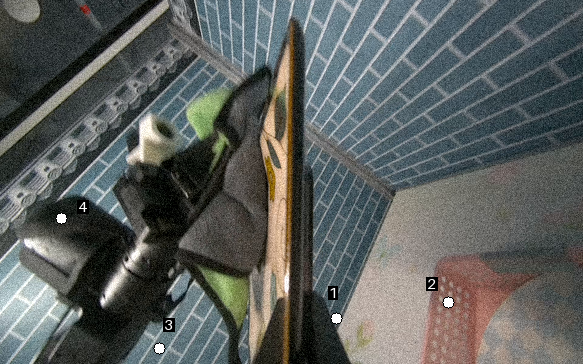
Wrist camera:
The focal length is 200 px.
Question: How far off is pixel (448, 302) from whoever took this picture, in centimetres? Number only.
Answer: 31.4

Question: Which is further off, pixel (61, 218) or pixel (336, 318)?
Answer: pixel (336, 318)

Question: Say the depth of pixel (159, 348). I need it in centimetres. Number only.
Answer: 51.3

